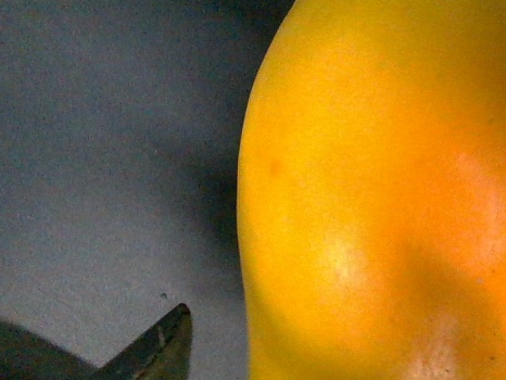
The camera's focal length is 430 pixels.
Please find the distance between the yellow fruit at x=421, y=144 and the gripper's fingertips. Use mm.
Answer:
Roughly 54 millimeters
